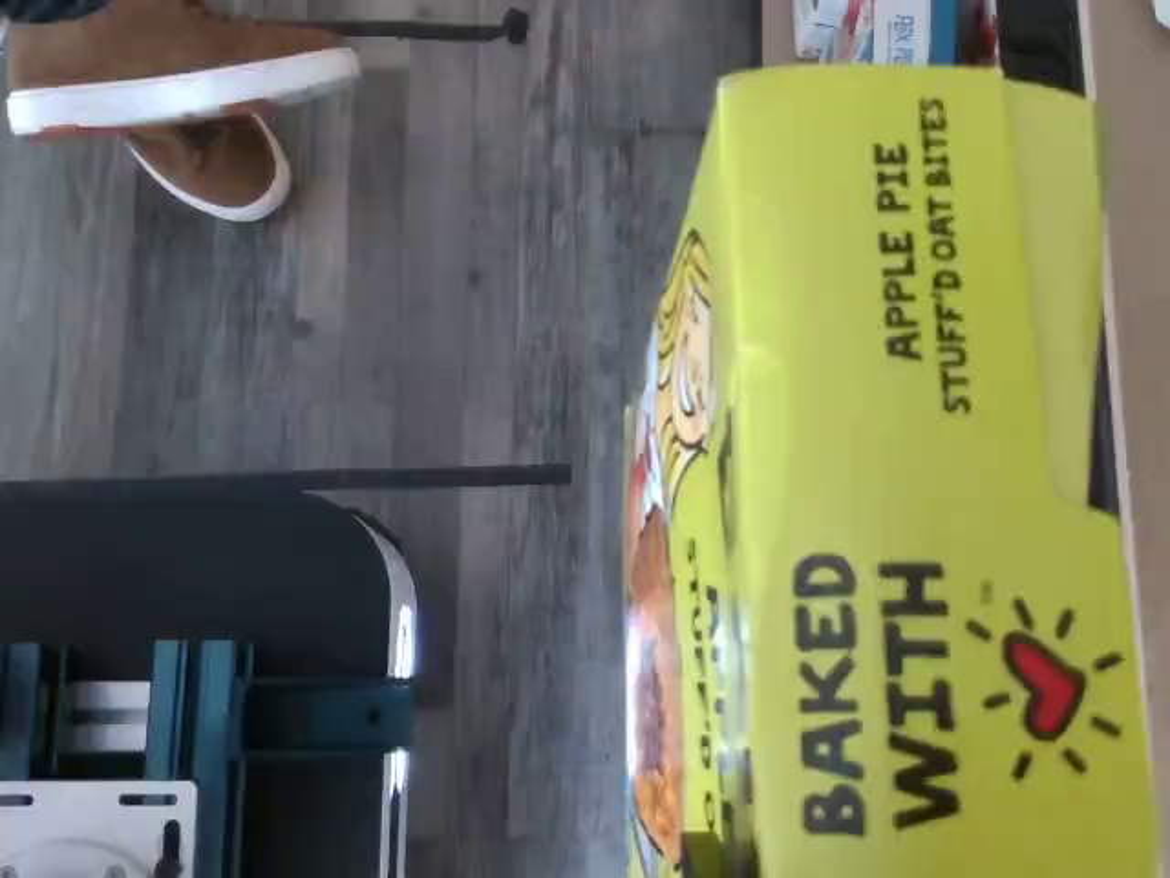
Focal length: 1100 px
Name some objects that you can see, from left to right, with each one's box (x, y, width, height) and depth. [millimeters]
- brown shoe: [7, 0, 351, 135]; 945 mm
- brown shoe: [126, 117, 165, 104]; 1055 mm

